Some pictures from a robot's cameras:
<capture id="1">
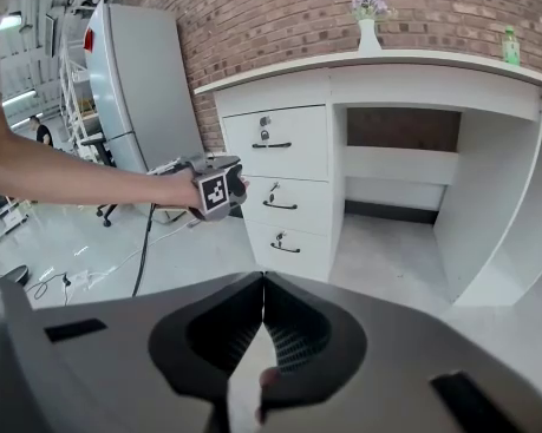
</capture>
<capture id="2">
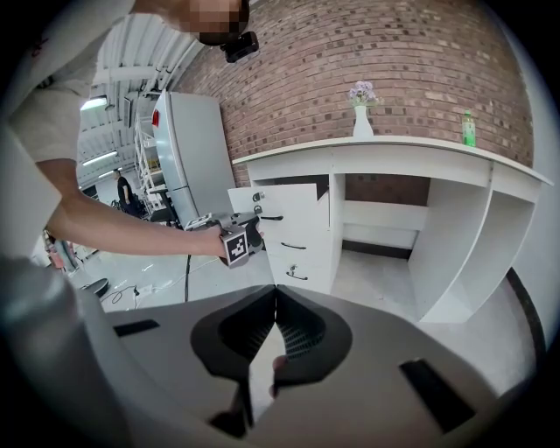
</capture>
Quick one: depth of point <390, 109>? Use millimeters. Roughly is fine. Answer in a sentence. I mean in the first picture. The distance from the camera to point <390, 109> comes out to 632 mm.
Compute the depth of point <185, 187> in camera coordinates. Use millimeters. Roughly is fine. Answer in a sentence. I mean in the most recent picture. From the lens, point <185, 187> is about 918 mm away.
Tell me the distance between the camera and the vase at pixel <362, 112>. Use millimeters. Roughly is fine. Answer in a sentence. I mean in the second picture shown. The vase at pixel <362, 112> is at a depth of 465 mm.
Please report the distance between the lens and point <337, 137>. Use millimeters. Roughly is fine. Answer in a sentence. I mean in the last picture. Relative to the camera, point <337, 137> sits at a depth of 735 mm.
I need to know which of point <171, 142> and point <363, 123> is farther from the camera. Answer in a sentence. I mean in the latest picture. Looking at point <171, 142> and point <363, 123>, the one further back is point <171, 142>.
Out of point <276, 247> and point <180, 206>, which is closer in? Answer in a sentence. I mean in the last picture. Depth-wise, of point <276, 247> and point <180, 206>, the nearer is point <276, 247>.
